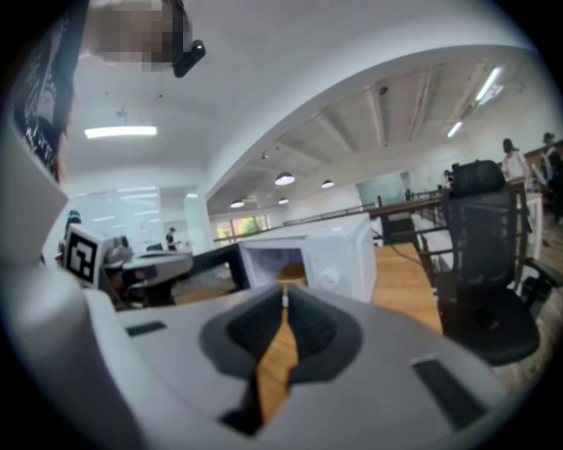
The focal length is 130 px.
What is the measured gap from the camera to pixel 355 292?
0.744 feet

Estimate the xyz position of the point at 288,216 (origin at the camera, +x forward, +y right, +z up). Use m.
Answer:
(6.902, 0.229, 0.207)

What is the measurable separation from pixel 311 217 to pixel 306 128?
383.5cm

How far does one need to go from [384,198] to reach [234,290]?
238.84 inches

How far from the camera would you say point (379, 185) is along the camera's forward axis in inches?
184.11

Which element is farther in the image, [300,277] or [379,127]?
[379,127]

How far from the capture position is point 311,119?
3.168 m

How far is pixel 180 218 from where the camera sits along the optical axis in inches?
149.60

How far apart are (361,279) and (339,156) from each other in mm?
6471

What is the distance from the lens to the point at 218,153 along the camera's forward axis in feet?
7.812

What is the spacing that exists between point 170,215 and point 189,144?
2365 millimetres

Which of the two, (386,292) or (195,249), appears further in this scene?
(195,249)

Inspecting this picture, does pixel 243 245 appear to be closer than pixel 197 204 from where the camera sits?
Yes

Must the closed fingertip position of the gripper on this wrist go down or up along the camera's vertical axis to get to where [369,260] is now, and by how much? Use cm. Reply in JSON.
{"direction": "down", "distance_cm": 6.1}

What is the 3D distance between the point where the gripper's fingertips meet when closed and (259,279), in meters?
0.475

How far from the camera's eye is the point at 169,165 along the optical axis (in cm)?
239.9

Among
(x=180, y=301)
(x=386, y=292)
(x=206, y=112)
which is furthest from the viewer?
(x=206, y=112)

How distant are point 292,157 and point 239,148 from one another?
354.0 cm

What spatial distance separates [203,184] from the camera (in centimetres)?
299.4

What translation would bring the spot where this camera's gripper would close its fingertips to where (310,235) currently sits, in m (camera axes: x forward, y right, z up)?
(0.170, 0.061, 0.022)

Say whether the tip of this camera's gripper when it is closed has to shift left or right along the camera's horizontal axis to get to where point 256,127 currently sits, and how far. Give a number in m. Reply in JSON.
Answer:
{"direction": "left", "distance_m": 0.374}

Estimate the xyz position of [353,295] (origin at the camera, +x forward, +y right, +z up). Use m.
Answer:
(0.219, 0.133, -0.146)

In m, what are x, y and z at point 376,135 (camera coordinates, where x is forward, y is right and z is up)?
(4.144, 3.717, 3.421)

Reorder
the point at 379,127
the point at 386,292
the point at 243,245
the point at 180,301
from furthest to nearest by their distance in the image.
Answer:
the point at 379,127 > the point at 243,245 > the point at 386,292 > the point at 180,301

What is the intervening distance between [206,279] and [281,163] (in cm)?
549.0

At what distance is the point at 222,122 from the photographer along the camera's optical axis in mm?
2196

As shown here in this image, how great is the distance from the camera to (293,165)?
5643 millimetres
